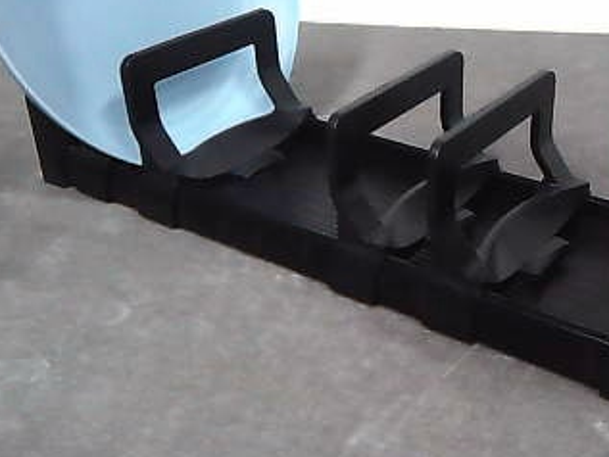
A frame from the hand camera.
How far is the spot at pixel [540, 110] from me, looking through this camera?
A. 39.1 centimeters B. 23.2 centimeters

A. 39.1 centimeters

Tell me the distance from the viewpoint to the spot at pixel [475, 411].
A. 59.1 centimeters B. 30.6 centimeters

B. 30.6 centimeters

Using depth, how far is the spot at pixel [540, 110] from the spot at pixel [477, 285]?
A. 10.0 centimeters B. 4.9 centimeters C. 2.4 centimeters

A. 10.0 centimeters

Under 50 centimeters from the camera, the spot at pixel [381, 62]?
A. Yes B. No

B. No

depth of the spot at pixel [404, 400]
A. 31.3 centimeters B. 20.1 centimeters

A. 31.3 centimeters

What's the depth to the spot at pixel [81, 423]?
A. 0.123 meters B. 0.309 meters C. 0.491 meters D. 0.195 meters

B. 0.309 meters

